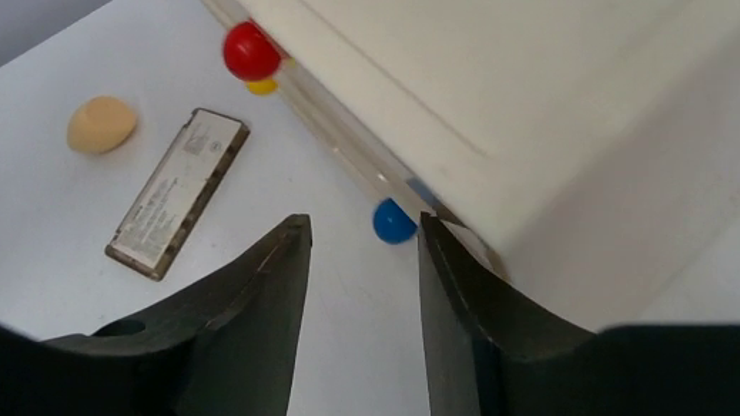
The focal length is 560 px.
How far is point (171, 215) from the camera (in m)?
0.395
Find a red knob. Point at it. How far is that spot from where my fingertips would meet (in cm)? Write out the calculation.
Where the fingertips would meet: at (363, 230), depth ≈ 14.9 cm
Red knob: at (251, 56), depth ≈ 16.7 cm
Forward = object depth - fingertip depth = 16.7 - 14.9 = 1.8 cm
Right of the fingertips ≈ -3.4 cm
Down from the fingertips ≈ -5.0 cm
Total distance = sqrt(forward^2 + right^2 + down^2) = sqrt(1.8^2 + (-3.4)^2 + (-5.0)^2) = 6.3 cm
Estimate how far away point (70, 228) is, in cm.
43.3
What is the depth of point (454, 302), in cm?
8.9
